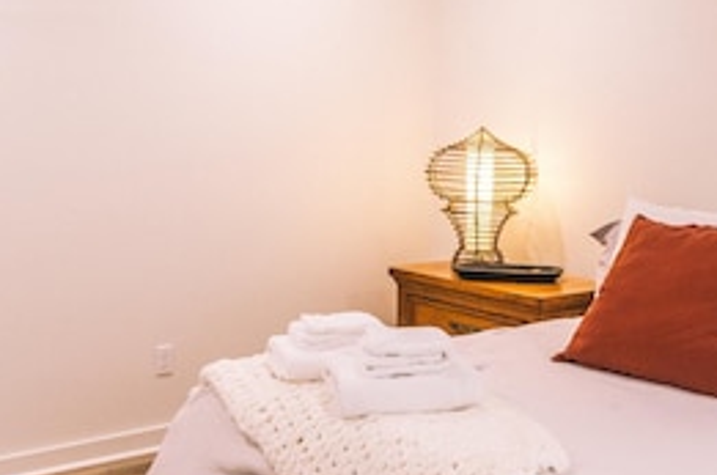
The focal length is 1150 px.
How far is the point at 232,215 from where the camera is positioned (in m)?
4.74

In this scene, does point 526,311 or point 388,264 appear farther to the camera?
point 388,264

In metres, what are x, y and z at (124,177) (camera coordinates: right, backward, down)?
(-0.89, -4.44, -0.23)

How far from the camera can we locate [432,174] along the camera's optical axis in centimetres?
494

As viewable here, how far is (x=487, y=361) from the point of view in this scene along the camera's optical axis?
10.9 ft

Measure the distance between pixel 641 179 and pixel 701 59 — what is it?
53 centimetres

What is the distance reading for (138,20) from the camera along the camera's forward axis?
4424mm

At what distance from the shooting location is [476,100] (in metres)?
5.15

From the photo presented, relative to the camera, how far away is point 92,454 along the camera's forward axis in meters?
4.46

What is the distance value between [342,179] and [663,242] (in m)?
2.05

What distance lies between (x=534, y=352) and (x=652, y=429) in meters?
0.81

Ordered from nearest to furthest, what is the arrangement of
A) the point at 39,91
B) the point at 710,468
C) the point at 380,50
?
the point at 710,468 → the point at 39,91 → the point at 380,50

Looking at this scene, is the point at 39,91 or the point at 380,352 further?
the point at 39,91

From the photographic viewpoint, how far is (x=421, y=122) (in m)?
5.34

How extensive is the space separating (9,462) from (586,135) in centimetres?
256

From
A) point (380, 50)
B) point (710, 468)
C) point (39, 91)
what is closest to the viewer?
point (710, 468)

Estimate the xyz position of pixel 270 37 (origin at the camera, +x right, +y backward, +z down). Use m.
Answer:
(-0.36, -4.79, -0.84)

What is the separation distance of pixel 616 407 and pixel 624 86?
1.99m

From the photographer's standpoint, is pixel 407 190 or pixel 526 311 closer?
pixel 526 311

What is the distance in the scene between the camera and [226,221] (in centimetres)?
473

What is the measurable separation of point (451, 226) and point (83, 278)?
5.44ft

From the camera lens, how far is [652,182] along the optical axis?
439 cm

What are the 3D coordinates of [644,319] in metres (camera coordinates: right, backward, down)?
(0.78, -3.10, 0.22)
